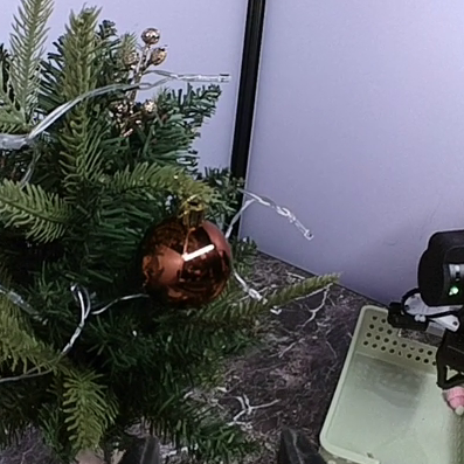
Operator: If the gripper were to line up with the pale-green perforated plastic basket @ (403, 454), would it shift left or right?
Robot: Pretty sure it's right.
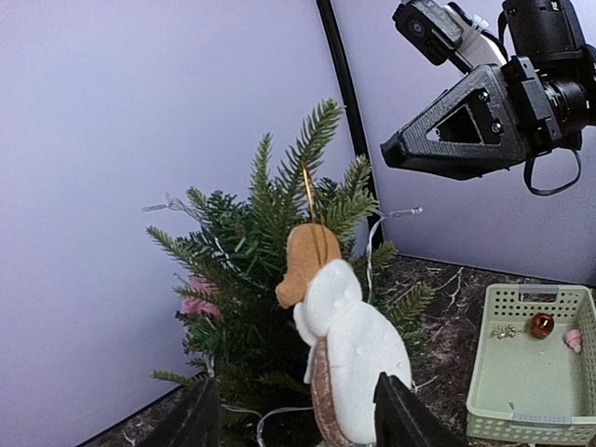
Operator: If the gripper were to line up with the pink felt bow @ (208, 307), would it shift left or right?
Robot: Pretty sure it's left.
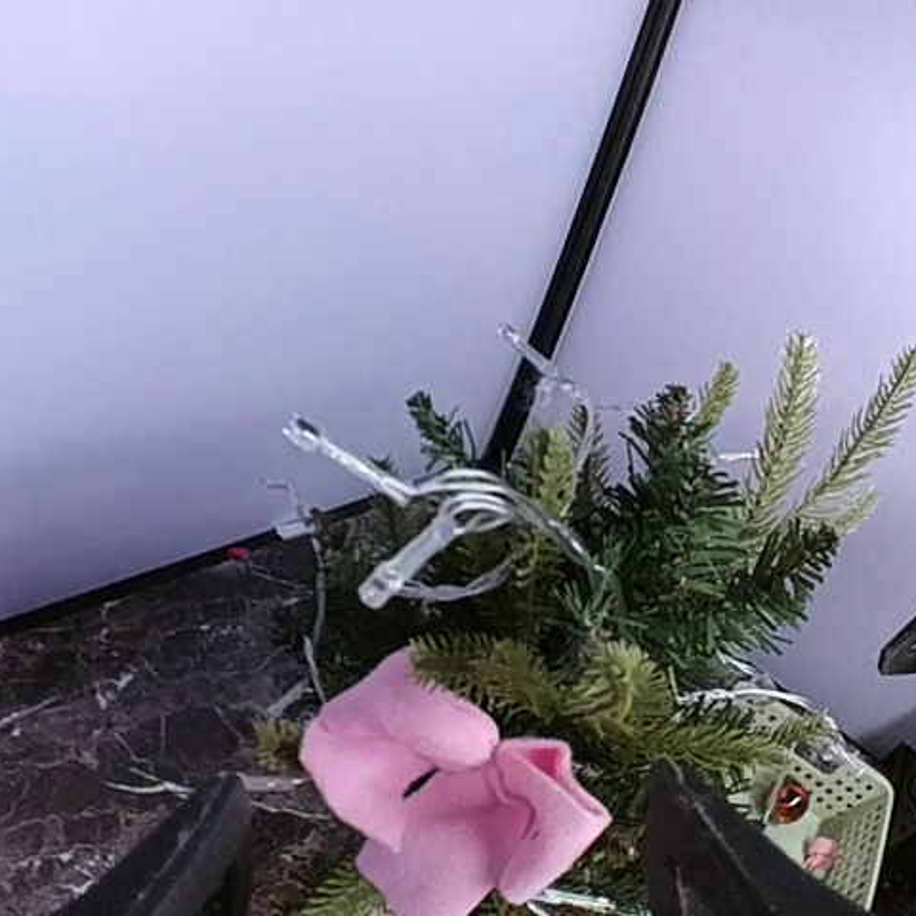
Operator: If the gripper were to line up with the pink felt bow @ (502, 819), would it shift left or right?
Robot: Pretty sure it's right.
